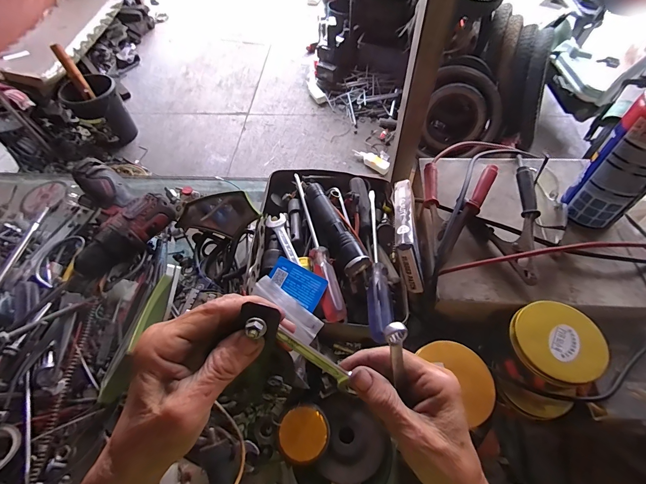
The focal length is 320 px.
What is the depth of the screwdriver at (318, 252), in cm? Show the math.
Edge pixels: (294, 174), (338, 322)
Physical size parallel to the image plane ≈ 19.9 cm
Size in the image = √((338 - 294)² + (322 - 174)²) = 154 px
Distance = focal length · physical size / size in the image = 320 · 19.9 / 154 = 41.4 cm
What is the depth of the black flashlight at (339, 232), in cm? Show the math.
Edge pixels: (304, 188), (362, 272)
Physical size parallel to the image plane ≈ 13.4 cm
Size in the image = √((362 - 304)² + (272 - 188)²) = 102 px
Distance = focal length · physical size / size in the image = 320 · 13.4 / 102 = 42.0 cm
